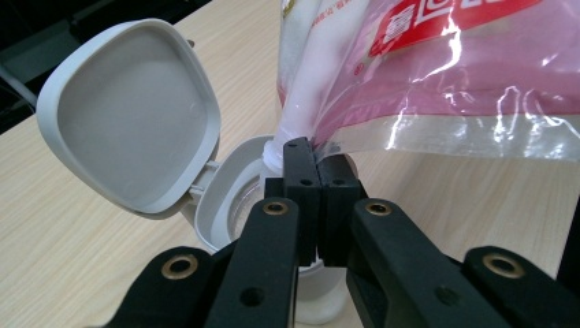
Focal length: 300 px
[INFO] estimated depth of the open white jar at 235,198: 17 centimeters.
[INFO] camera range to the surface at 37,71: 134 centimeters.
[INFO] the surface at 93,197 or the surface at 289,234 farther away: The surface at 93,197.
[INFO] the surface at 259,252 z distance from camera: 6 centimeters.
